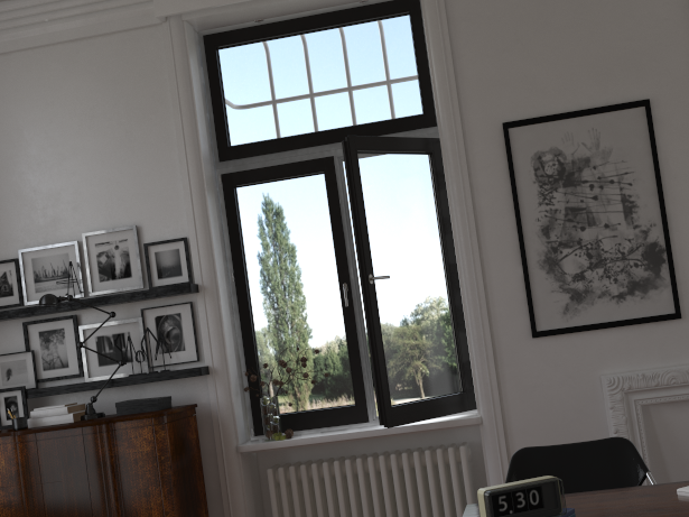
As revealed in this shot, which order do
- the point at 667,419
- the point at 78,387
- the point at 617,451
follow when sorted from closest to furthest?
the point at 617,451, the point at 667,419, the point at 78,387

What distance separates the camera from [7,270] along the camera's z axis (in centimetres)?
661

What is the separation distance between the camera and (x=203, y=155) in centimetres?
646

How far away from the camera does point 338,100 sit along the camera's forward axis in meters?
6.58

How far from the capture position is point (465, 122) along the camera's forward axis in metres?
6.12

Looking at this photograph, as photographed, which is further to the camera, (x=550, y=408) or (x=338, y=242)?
(x=338, y=242)

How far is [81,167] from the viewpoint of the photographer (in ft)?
21.6

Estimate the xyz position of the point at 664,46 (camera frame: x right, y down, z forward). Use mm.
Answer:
(1919, -1267, 5917)

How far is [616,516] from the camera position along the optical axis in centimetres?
335

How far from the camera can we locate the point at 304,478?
20.7 ft

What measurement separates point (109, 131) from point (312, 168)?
134 cm

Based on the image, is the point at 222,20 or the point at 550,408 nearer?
the point at 550,408

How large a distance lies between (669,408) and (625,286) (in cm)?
77

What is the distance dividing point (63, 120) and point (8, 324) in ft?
4.55

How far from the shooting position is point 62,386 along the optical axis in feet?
20.8

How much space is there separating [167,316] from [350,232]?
1.29 metres

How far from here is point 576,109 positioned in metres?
5.99

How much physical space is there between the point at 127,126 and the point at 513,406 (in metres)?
3.05

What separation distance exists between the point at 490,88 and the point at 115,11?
2469mm

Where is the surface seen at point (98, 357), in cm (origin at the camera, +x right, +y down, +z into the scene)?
(-159, 64, 647)

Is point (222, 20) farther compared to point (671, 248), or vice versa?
point (222, 20)

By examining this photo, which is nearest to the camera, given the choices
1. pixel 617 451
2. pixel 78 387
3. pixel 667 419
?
pixel 617 451

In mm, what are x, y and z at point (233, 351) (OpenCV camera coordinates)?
(-717, 604, 6455)
